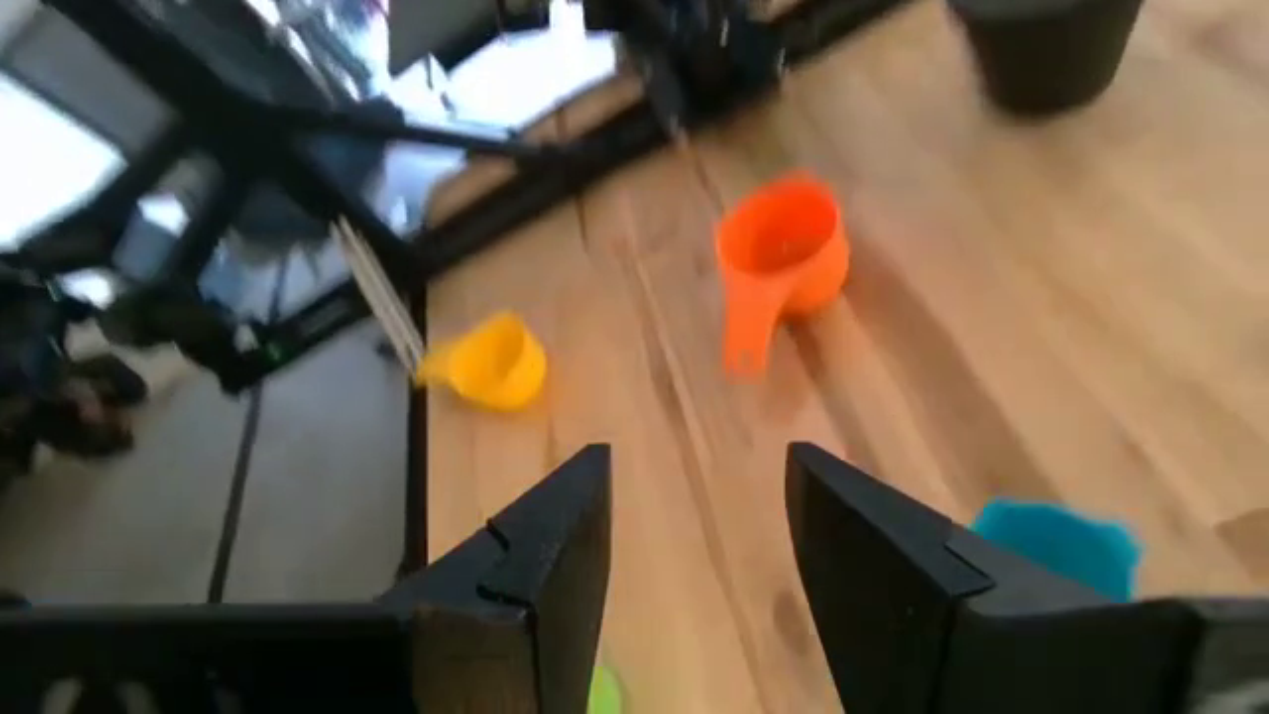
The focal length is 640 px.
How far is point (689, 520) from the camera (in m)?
0.410
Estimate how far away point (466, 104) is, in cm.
87.0
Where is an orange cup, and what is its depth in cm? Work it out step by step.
Location: (782, 244)
Endpoints: (722, 278), (847, 269)
Span in pixels = √((847 - 722)² + (278 - 269)²) = 125 px
Physical span ≈ 8.3 cm
Depth = focal length · physical span / span in pixels = 640 · 8.3 / 125 = 42.5 cm
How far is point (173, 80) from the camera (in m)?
0.480
